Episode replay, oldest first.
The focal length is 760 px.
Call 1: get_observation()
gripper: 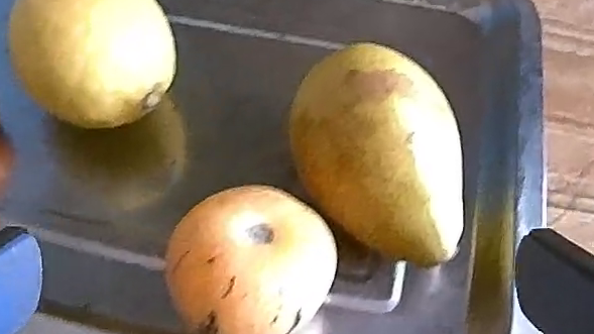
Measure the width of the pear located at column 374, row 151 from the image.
Approx. 5.3 centimetres
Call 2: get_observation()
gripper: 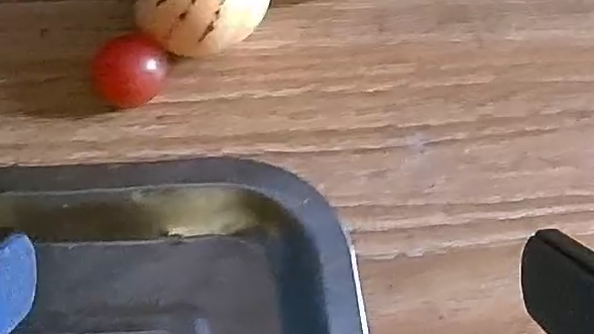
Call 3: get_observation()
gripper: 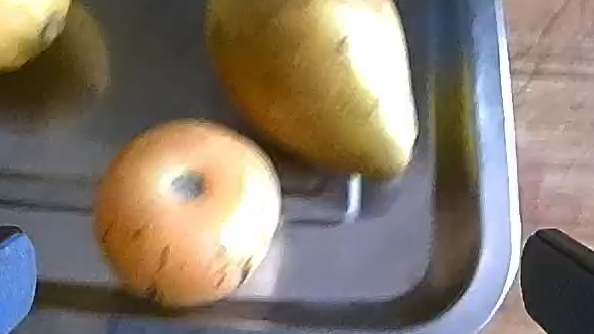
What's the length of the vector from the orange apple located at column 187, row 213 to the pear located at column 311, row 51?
Approx. 5.0 centimetres
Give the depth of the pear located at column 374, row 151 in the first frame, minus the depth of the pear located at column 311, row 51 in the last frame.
2.9 centimetres
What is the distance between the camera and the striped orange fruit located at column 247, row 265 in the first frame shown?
Approx. 19.8 centimetres
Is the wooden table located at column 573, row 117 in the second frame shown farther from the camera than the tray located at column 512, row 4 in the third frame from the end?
No
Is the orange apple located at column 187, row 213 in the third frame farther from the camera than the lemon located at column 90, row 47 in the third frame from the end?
No
